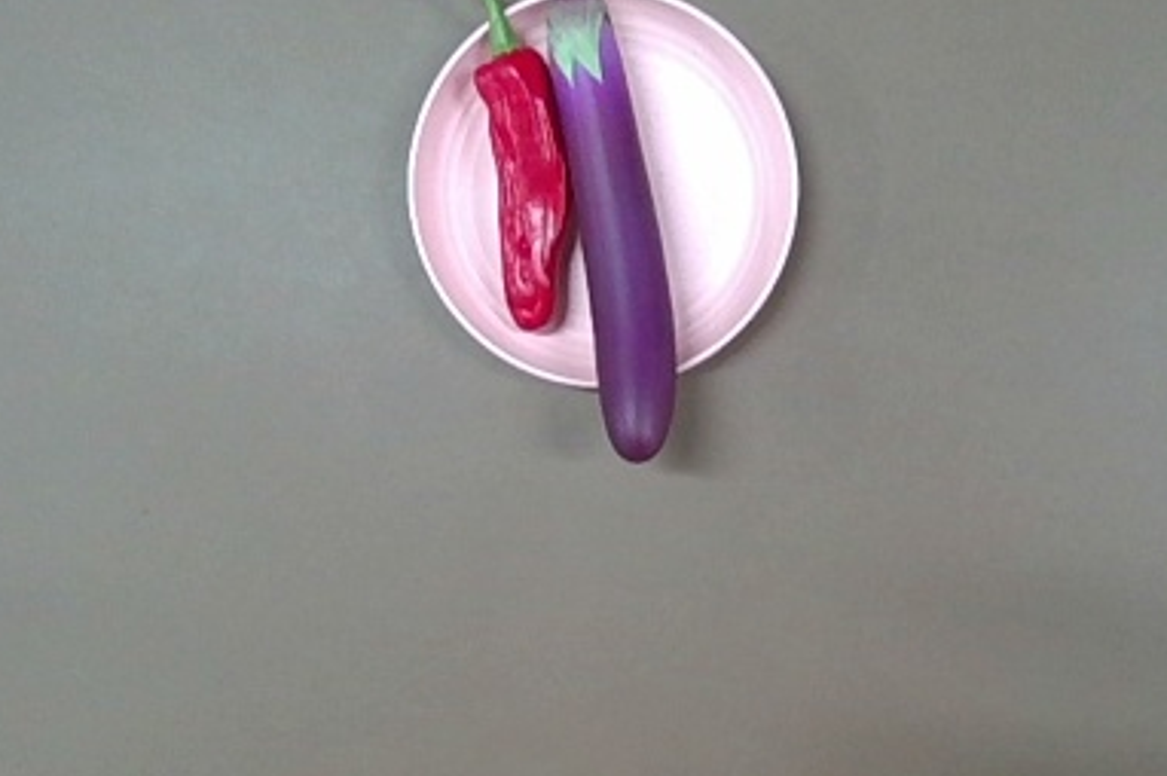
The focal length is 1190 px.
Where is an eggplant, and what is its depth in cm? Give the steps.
Location: (621, 233)
Edge pixels: (577, 204), (652, 193)
Span in pixels = √((652 − 577)² + (204 − 193)²) = 76 px
Actual span ≈ 3.7 cm
Depth = focal length × actual span ÷ span in pixels = 1190 × 3.7 ÷ 76 = 57.9 cm
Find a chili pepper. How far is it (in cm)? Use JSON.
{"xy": [523, 132], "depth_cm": 57.9}
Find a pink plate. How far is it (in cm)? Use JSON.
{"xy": [716, 126], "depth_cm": 61.1}
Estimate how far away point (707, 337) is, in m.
0.62
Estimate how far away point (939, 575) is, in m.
0.65
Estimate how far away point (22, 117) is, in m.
0.62
